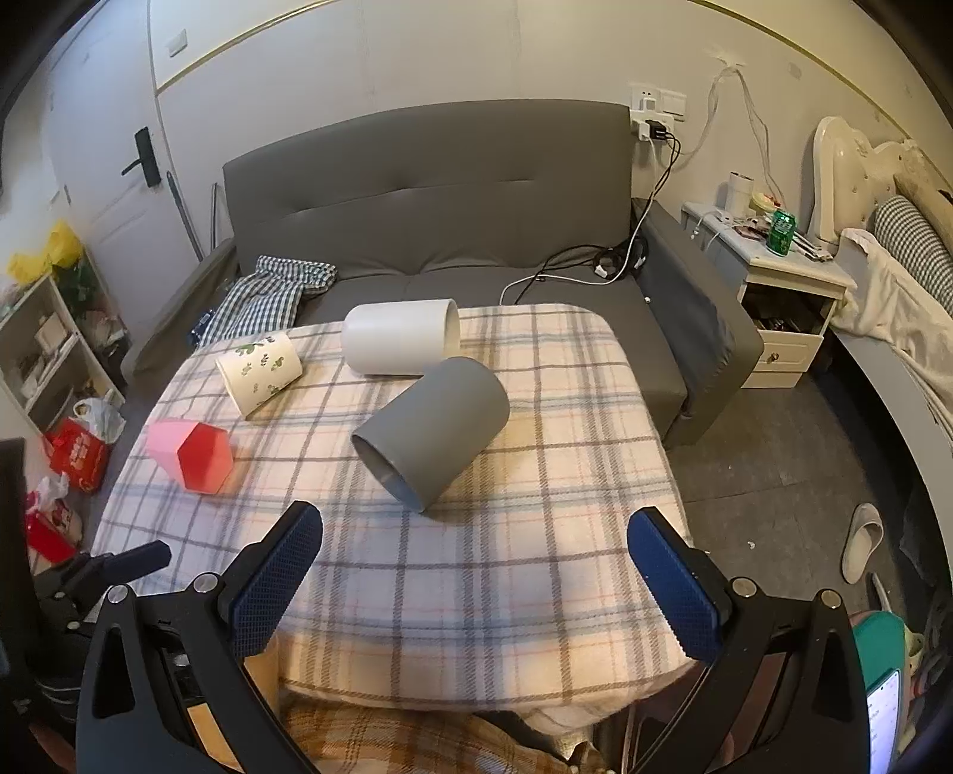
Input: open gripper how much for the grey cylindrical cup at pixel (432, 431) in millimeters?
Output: 66 millimetres
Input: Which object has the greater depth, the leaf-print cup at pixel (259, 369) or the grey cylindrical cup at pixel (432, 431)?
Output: The leaf-print cup
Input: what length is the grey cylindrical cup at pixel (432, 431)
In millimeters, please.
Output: 120 millimetres
